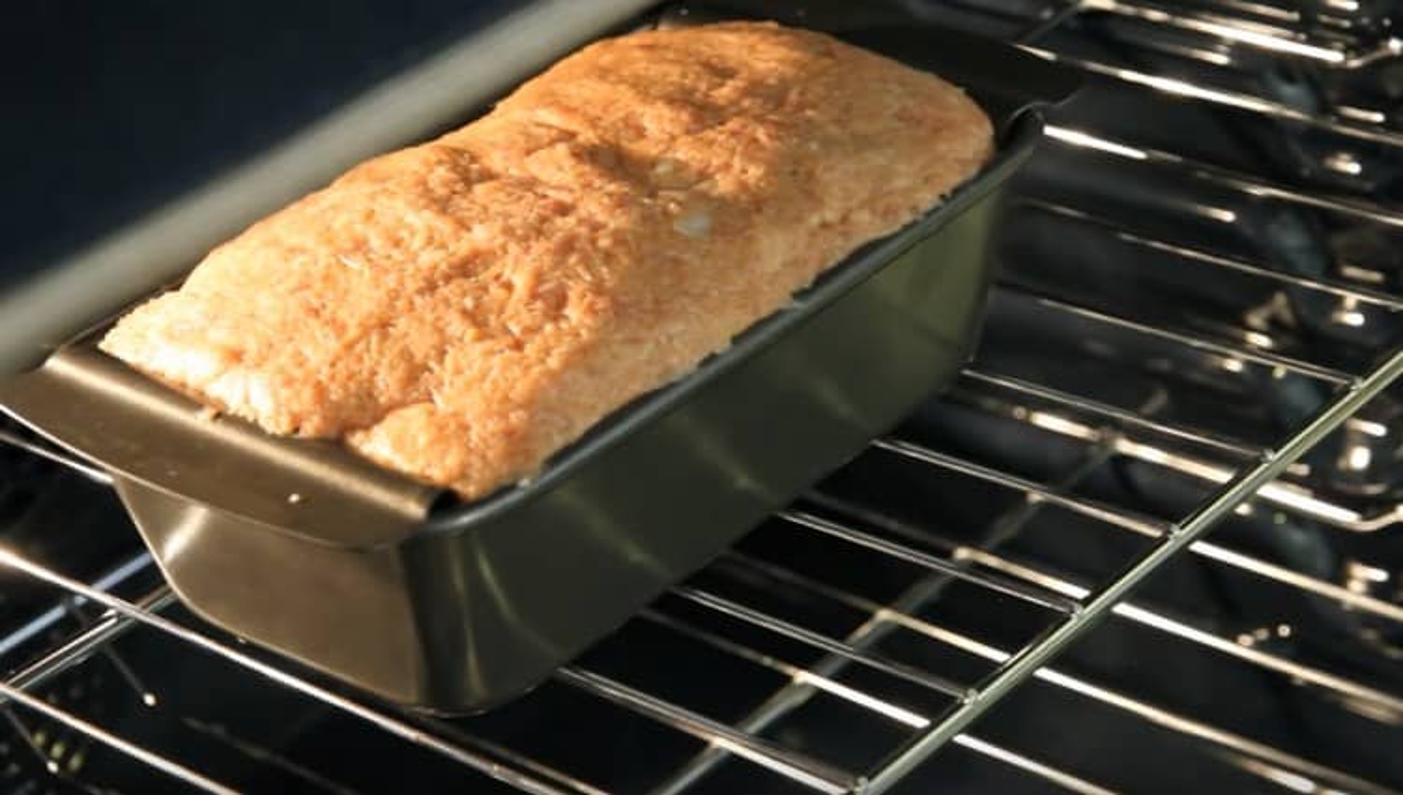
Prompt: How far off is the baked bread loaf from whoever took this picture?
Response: 741mm

